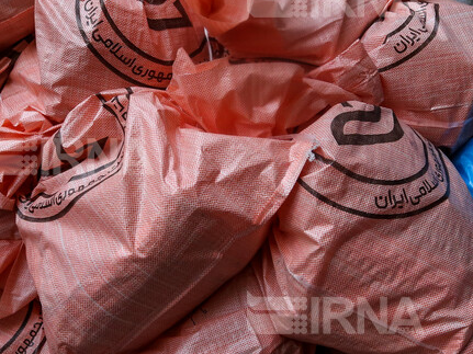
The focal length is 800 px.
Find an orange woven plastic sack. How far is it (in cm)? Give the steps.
Pixel: (148, 215)
Edge pixels: (49, 346), (270, 64)
Size in the image = √((270 - 49)² + (346 - 64)²) = 358 px
Real size ≈ 52.0 cm
Distance from the camera = focal length × real size / size in the image = 800 × 52.0 / 358 = 116.2 cm
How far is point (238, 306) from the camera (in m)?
1.20
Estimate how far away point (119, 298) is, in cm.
113.2
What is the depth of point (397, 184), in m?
1.14
